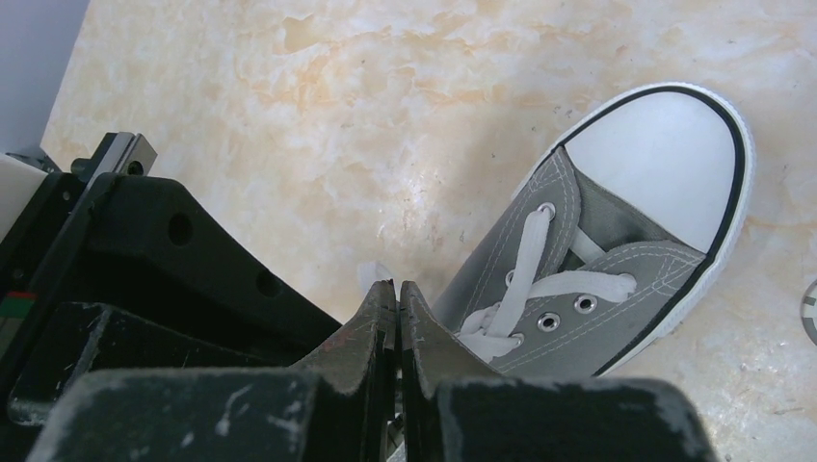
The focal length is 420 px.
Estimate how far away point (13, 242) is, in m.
0.086
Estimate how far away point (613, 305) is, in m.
0.168
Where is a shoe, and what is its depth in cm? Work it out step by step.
Position in the image: (591, 269)
Opposite edges: (528, 174), (697, 299)
Size in the image = √((697 - 528)² + (299 - 174)²) = 210 px
True size ≈ 8.7 cm
Distance from the camera = focal length · true size / size in the image = 420 · 8.7 / 210 = 17.4 cm
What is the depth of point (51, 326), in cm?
7.8
